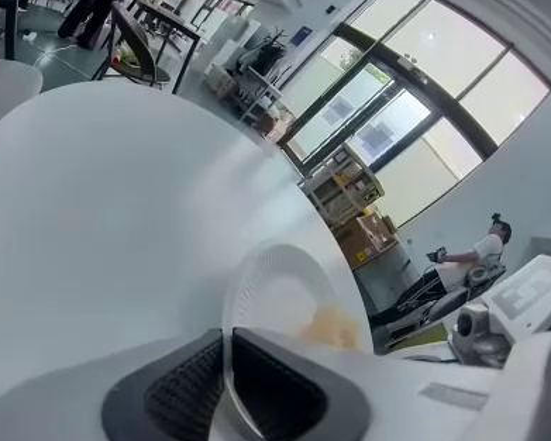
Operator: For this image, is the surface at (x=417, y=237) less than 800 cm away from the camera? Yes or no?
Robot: yes
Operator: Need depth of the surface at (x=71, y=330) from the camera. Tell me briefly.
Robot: Approximately 5 cm.
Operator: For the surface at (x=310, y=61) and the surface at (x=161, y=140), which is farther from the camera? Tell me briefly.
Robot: Farther: the surface at (x=310, y=61)
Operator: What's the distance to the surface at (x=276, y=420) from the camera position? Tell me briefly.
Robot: I'd estimate 7 cm.
